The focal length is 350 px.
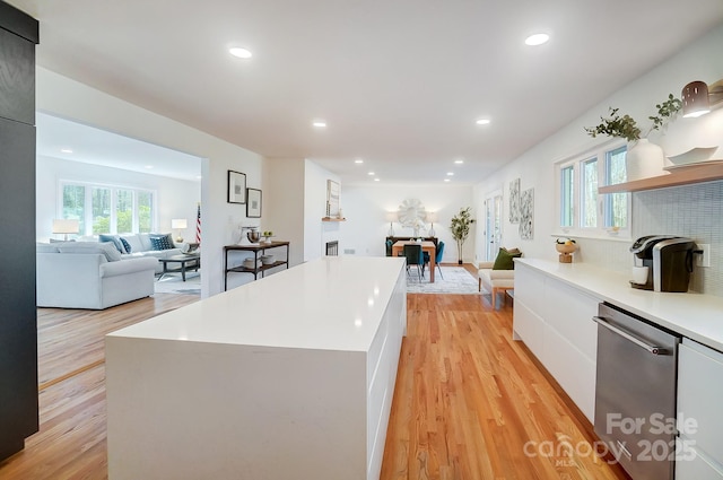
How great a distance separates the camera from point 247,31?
2.01 m

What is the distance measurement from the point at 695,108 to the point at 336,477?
2450 millimetres

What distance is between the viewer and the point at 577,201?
3672mm

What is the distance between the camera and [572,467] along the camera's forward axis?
5.82ft

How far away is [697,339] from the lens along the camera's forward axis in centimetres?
123

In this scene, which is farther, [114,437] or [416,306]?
[416,306]

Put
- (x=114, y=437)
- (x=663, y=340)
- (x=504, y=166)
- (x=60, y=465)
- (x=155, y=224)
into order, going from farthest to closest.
(x=155, y=224), (x=504, y=166), (x=60, y=465), (x=663, y=340), (x=114, y=437)

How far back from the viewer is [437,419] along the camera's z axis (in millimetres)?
2182

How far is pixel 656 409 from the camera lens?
142 centimetres

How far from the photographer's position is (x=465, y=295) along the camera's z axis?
5898mm

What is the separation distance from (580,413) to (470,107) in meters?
2.64

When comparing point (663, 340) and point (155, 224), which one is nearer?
point (663, 340)

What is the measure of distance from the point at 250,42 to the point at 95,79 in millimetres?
1574

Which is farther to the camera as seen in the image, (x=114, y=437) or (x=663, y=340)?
(x=663, y=340)

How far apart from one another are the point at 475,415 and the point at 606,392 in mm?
768

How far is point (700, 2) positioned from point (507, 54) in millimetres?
900

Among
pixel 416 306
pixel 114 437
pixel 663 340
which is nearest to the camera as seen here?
pixel 114 437

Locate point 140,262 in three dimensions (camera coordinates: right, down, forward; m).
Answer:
(-3.41, 0.35, 5.34)

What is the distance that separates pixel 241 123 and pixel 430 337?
10.5ft

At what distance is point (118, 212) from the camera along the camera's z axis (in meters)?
8.64

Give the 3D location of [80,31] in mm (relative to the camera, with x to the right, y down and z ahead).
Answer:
(-1664, -1239, 2055)

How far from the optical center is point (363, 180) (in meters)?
9.33

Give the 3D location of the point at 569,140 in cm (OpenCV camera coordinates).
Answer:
(226, -108, 376)
